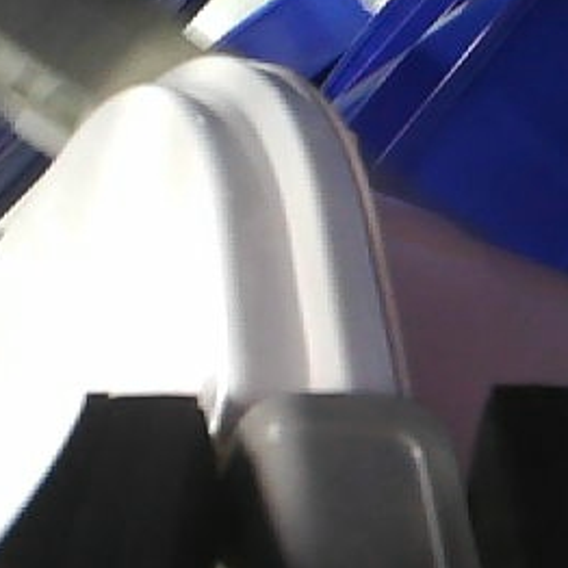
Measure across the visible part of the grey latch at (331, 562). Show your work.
Physical size ≈ 2.5 cm
Edges: (226, 566), (478, 558)
Size in pixels = sqrt((478 - 226)^2 + (566 - 558)^2) = 252 px
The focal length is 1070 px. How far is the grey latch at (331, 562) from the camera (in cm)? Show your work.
Depth = focal length * physical size / size in pixels = 1070 * 2.5 / 252 = 10.6 cm
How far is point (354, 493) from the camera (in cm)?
10.2
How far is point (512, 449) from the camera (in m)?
0.099
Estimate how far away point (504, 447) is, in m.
0.099
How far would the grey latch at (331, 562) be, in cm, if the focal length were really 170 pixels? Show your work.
Depth = focal length * physical size / size in pixels = 170 * 2.5 / 252 = 1.7 cm
